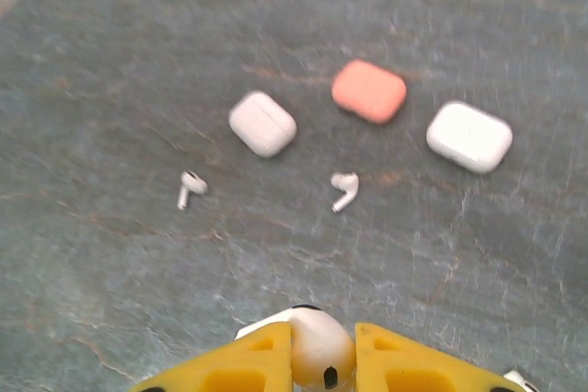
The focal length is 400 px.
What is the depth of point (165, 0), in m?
0.458
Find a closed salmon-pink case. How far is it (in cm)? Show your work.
Pixel: (370, 90)
Edges: (336, 74), (400, 106)
Size in the image = sqrt((400 - 336)**2 + (106 - 74)**2) = 72 px
True size ~ 6.3 cm
Depth = focal length * true size / size in the image = 400 * 6.3 / 72 = 35.0 cm
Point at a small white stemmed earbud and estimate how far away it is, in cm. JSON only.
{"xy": [324, 365], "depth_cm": 8.2}
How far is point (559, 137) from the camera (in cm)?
31.0
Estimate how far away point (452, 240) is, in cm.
29.7
